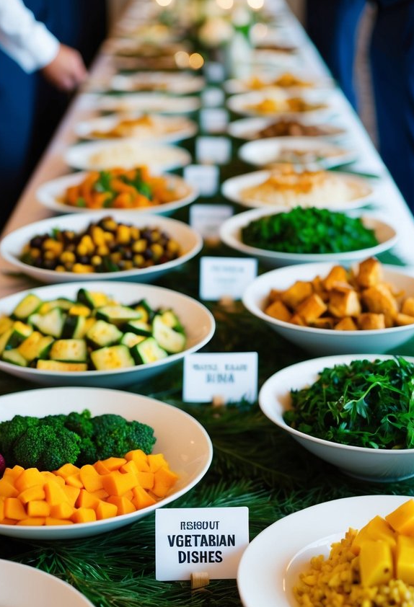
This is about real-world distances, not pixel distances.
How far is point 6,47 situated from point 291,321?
1.35 m

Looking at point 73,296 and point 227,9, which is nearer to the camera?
point 73,296

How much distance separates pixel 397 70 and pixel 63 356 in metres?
2.20

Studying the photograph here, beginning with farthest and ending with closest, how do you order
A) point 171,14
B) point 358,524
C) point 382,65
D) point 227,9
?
1. point 171,14
2. point 227,9
3. point 382,65
4. point 358,524

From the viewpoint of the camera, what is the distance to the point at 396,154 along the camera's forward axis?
3102 millimetres

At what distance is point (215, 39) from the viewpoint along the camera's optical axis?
3404 mm

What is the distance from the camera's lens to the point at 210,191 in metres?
2.01

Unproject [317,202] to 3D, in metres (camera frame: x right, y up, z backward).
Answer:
(0.23, 0.21, -1.82)

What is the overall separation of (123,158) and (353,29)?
2.78 meters

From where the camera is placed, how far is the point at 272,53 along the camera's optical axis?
3634 millimetres

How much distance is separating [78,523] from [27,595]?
0.10 m

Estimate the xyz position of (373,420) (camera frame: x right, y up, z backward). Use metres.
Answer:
(0.19, -0.13, -0.99)

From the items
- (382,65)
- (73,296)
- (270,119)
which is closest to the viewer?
(73,296)

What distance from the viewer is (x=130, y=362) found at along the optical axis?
1.17 metres

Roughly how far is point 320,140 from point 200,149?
344 mm

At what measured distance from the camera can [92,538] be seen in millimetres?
895

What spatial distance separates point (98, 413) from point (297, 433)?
268 mm

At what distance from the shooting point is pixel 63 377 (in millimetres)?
1145

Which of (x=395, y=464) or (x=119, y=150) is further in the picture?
(x=119, y=150)

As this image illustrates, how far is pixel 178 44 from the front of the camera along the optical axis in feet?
13.1

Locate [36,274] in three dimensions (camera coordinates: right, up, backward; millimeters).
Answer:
(-293, 50, -1467)

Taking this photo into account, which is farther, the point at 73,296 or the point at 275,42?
the point at 275,42

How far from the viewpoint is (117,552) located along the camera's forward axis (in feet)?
2.91
